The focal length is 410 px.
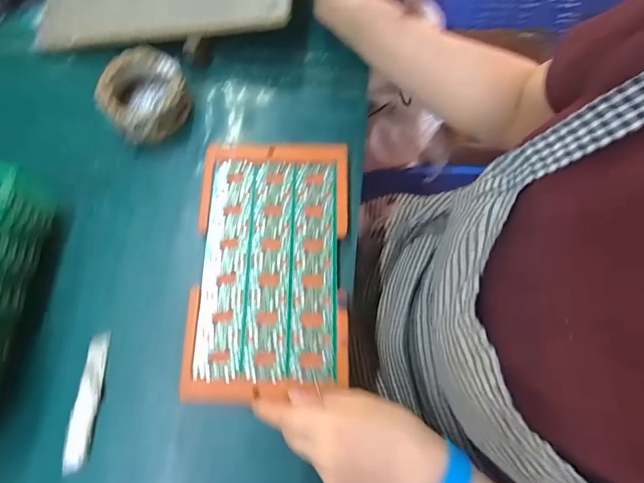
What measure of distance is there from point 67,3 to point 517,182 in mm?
560

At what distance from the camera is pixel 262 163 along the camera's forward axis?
0.397m

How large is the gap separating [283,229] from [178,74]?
192mm

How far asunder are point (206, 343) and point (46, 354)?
0.580 feet

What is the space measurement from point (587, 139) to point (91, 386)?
400mm

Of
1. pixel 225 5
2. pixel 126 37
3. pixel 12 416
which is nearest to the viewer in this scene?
pixel 12 416

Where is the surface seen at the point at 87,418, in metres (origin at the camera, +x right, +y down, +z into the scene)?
(-0.198, 0.149, 0.325)

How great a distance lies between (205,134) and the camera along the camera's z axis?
421mm

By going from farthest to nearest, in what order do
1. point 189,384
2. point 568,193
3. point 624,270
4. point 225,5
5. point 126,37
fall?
point 225,5 → point 126,37 → point 189,384 → point 568,193 → point 624,270

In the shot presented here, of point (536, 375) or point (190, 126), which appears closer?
point (536, 375)

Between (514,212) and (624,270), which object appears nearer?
(624,270)

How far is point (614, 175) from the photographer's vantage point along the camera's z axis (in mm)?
234

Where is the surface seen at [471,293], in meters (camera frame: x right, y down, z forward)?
(0.087, 0.031, 0.248)

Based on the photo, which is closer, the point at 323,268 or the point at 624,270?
the point at 624,270

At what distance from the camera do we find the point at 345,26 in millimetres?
426

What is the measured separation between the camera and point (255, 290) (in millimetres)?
358

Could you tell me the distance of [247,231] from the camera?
0.376 metres

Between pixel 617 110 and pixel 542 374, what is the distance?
0.482 ft

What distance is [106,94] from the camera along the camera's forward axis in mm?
392

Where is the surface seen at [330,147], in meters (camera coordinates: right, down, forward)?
(0.007, -0.093, 0.403)

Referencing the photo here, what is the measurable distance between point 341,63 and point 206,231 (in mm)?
239

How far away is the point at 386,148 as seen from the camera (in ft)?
2.815

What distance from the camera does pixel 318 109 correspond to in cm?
43.8
